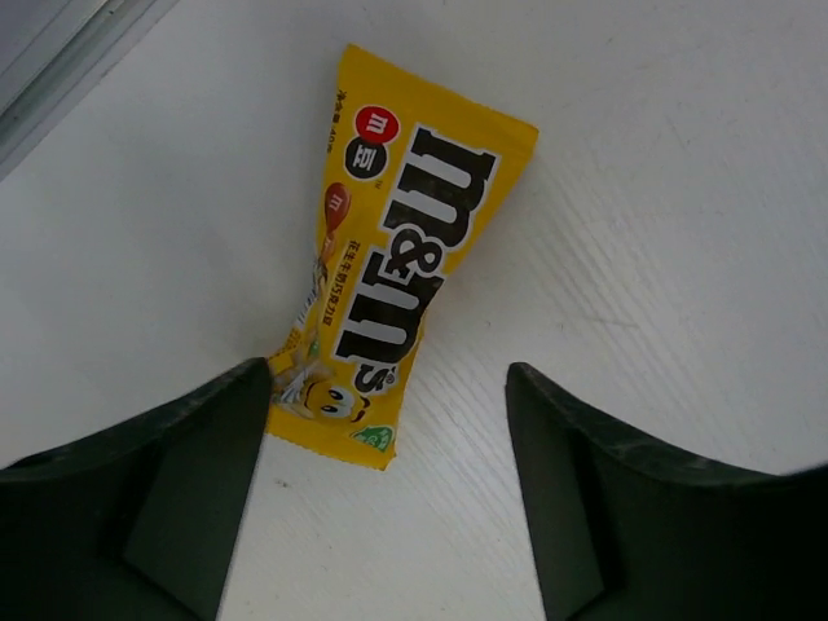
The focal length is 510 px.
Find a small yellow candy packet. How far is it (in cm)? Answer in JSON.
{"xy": [423, 162], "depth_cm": 15.1}
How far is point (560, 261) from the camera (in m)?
0.175
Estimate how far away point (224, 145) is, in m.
0.175
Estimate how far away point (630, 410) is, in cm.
18.8
